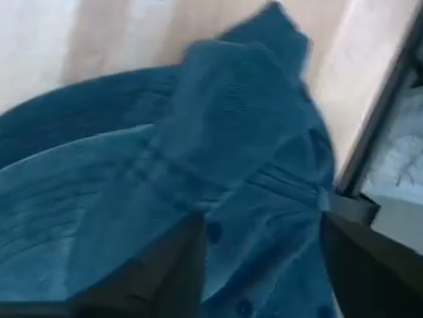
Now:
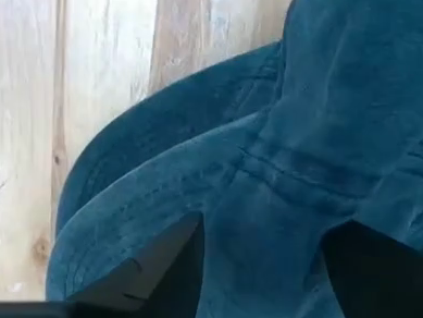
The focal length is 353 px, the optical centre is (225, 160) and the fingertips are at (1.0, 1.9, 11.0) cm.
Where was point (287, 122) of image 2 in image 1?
[170, 138]
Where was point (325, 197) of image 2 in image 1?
[185, 198]
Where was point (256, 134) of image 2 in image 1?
[146, 142]
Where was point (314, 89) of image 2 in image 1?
[192, 119]
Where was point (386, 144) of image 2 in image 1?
[235, 166]
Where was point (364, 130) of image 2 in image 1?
[221, 155]
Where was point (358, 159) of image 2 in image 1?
[213, 174]
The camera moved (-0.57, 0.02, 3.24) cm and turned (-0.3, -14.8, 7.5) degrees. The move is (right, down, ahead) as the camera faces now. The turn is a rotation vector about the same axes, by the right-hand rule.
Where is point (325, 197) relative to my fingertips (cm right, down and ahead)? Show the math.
In image 1: (185, 198)
Lens distortion: small
Corrected for the turn = (185, 198) rotated by (0.3, 14.8, -7.5) degrees = (282, 195)
Parallax in x = 282 - 325 = -43 px
Pixels from centre = 282 - 225 = 57 px
Depth = (focal length * move right - pixels from centre * move ahead) / parallax = (353 * (-0.57) - 57 * 3.24) / (-43) = (-201.21 - 184.68) / (-43) = -385.89 / (-43) = 9.0 cm
Right of the camera = (x - centre x) * depth / focal length = (325 - 225) * 9.0 / 353 = 2.5 cm
Down from the camera = (y - centre y) * depth / focal length = (197 - 160) * 9.0 / 353 = 0.9 cm
Offset = (right, down, depth) - fingertips = (2.5, 0.9, 9.0) - (1.0, 1.9, 11.0) = (1.5, -1.0, -2.0) cm
Between the fingers? maybe
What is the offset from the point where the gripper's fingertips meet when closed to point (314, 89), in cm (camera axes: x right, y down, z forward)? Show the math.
In image 1: (192, 119)
Lens distortion: small
Corrected for the turn = (192, 119) rotated by (0.3, 14.8, -7.5) degrees = (278, 115)
Parallax in x = 278 - 314 = -36 px
Pixels from centre = 278 - 225 = 53 px
Depth = (focal length * move right - pixels from centre * move ahead) / parallax = (353 * (-0.57) - 53 * 3.24) / (-36) = (-201.21 - 171.72) / (-36) = -372.93 / (-36) = 10.4 cm
Right of the camera = (x - centre x) * depth / focal length = (314 - 225) * 10.4 / 353 = 2.6 cm
Down from the camera = (y - centre y) * depth / focal length = (89 - 160) * 10.4 / 353 = -2.1 cm
Offset = (right, down, depth) - fingertips = (2.6, -2.1, 10.4) - (1.0, 1.9, 11.0) = (1.6, -4.0, -0.6) cm
Between the fingers? no
